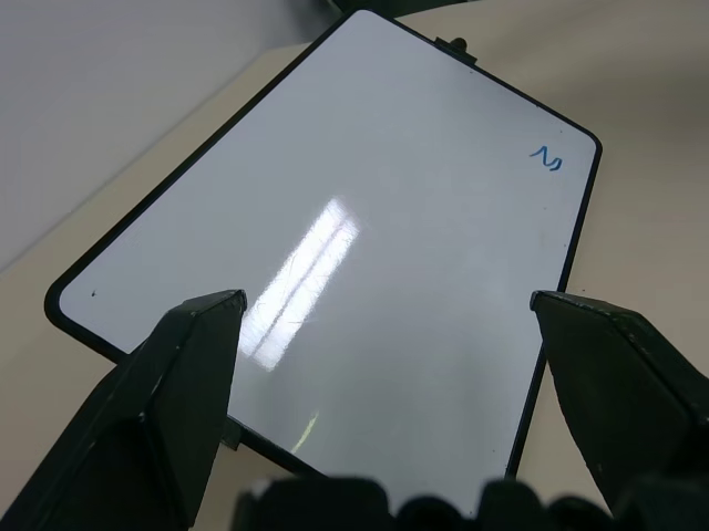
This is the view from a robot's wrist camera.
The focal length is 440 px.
Input: Given point (447, 266) and point (18, 508), return the one farther from the camera.
Output: point (447, 266)
Input: Give me the depth of point (141, 371). [cm]
Output: 6.4 centimetres
Input: Need depth of point (146, 472) from the camera. [cm]
Output: 6.2 centimetres
Input: From where this photo was taken, how far away is point (298, 108)? [cm]
Output: 24.4 centimetres
Input: Less than 10 centimetres between the lens and point (453, 256)?
Output: no
Input: What's the distance from my viewpoint to point (432, 445)? [cm]
Output: 18.2 centimetres
